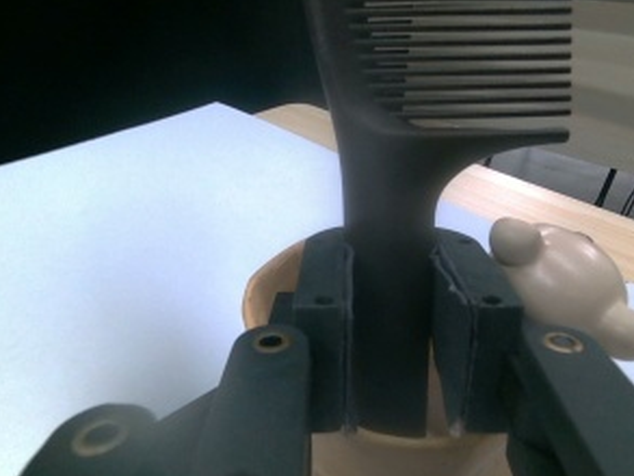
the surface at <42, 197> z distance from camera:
33.7 centimetres
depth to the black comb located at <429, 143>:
8.5 centimetres
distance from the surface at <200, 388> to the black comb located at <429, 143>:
14.7 centimetres
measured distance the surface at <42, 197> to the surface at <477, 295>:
34.3 centimetres
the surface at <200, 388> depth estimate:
19.1 centimetres
